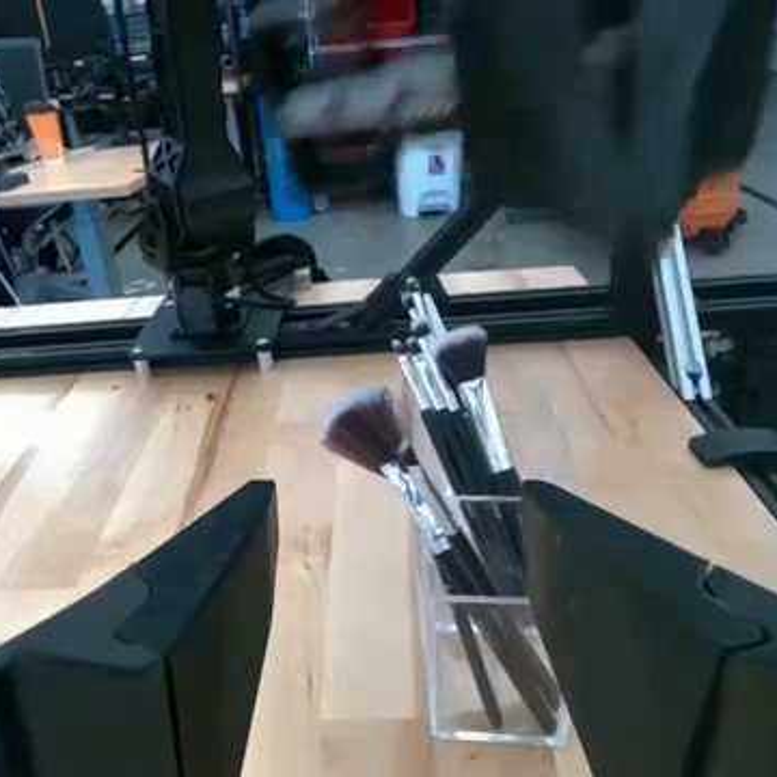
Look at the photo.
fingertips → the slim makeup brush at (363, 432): 16.3 cm
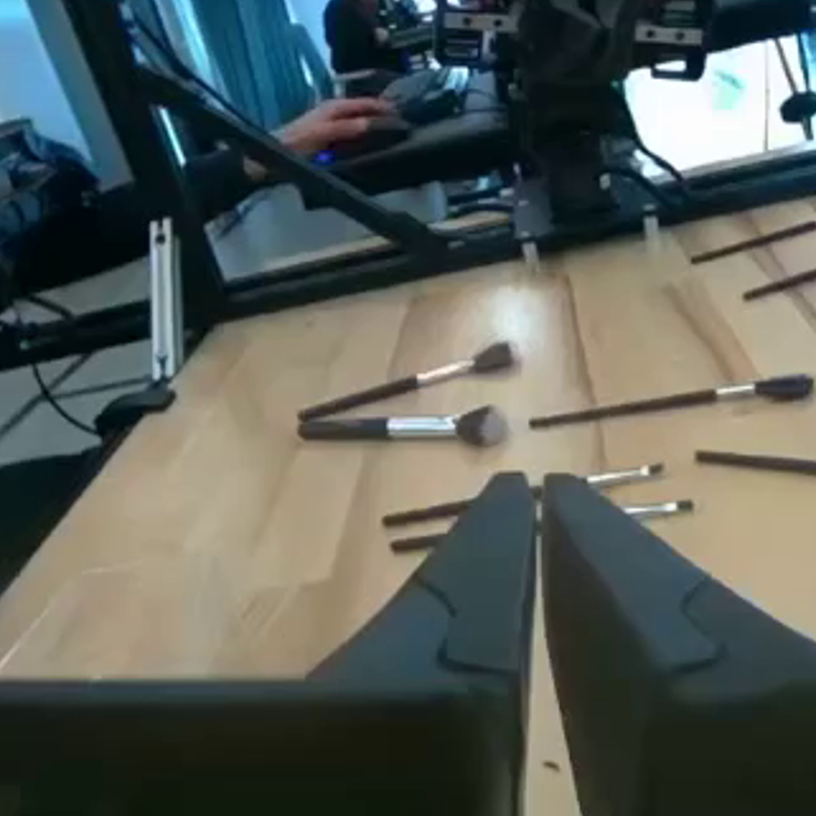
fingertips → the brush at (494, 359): 44.5 cm
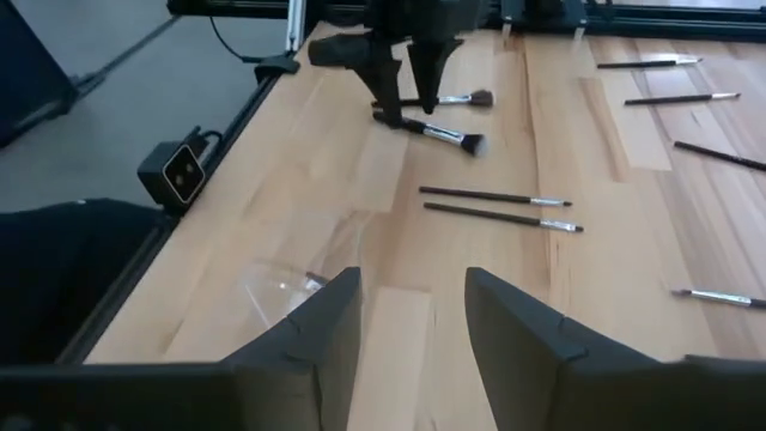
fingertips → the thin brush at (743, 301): 32.6 cm
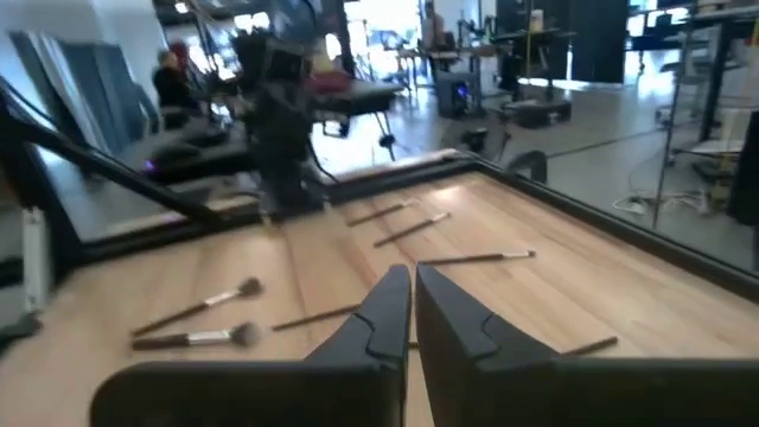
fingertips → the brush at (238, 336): 34.0 cm
